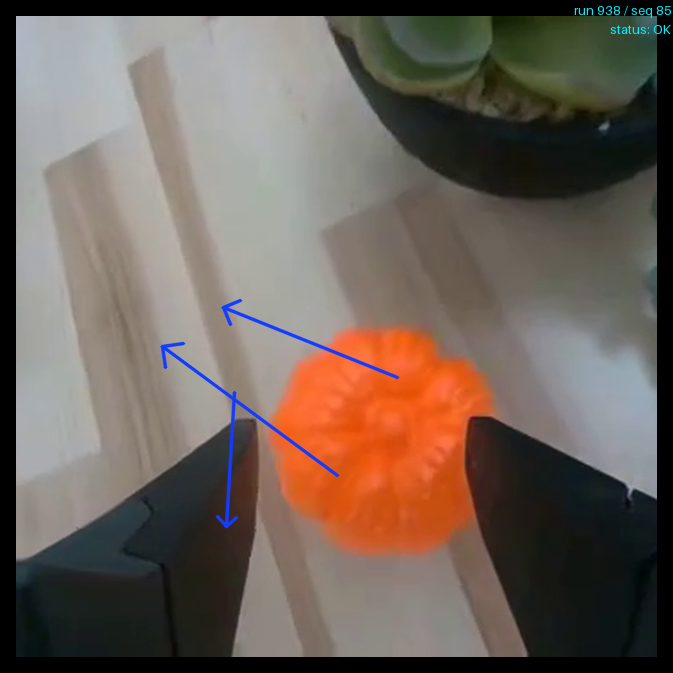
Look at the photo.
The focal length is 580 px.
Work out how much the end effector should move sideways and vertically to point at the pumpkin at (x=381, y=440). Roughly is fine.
Right by 5 mm / down by 6 mm

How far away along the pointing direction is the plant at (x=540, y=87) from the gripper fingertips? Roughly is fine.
15 mm

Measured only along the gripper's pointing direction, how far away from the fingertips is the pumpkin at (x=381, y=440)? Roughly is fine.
9 mm

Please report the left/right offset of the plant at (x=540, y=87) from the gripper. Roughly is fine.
Right by 30 mm

